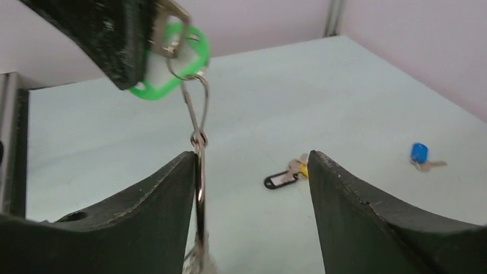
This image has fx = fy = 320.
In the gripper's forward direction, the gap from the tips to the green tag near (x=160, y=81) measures 0.02m.
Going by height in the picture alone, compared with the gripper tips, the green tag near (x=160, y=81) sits higher.
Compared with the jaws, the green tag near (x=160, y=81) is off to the left.
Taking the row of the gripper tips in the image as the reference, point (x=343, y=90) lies above it.
